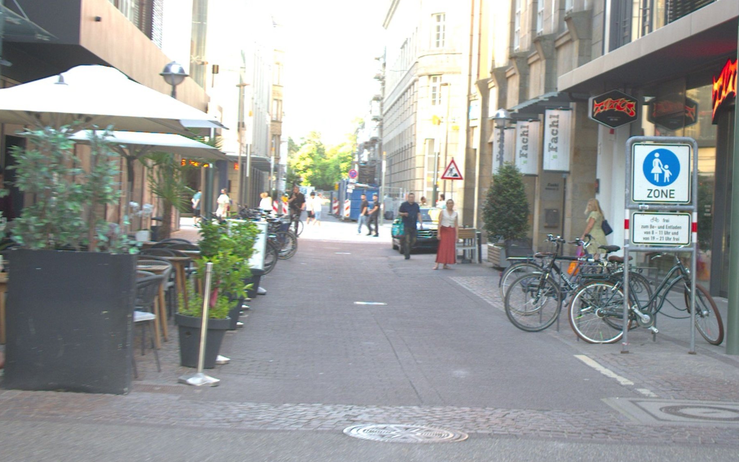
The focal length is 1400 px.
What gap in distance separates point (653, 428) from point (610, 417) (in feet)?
1.88

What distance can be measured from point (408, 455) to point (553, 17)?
35048 mm

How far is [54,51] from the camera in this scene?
21852 mm

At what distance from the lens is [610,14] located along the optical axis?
32.2 m

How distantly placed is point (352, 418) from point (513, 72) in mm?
38345

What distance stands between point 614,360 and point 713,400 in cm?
288

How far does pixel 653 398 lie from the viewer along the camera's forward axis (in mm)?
11301

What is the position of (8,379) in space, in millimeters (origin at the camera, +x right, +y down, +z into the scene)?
(-2743, 1122, 10645)

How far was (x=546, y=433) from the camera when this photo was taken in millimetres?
9333

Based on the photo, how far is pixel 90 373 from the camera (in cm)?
990

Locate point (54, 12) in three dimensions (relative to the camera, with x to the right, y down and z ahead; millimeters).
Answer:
(-4722, -3257, 20945)

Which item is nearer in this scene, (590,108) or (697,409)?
(697,409)

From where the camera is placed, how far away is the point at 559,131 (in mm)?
33114

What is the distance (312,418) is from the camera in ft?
31.2

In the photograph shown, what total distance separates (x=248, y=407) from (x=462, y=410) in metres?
1.58

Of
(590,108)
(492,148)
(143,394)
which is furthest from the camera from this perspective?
(492,148)

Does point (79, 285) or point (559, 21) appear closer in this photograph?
point (79, 285)

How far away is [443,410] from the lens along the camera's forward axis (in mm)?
10348

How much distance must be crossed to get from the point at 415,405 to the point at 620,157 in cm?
2023

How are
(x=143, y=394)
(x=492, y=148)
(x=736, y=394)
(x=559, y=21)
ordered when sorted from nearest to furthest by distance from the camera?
1. (x=143, y=394)
2. (x=736, y=394)
3. (x=559, y=21)
4. (x=492, y=148)

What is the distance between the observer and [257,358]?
1338cm

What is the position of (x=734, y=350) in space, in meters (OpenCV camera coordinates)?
(3.91, 1.28, 15.01)

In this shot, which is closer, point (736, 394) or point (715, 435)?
point (715, 435)
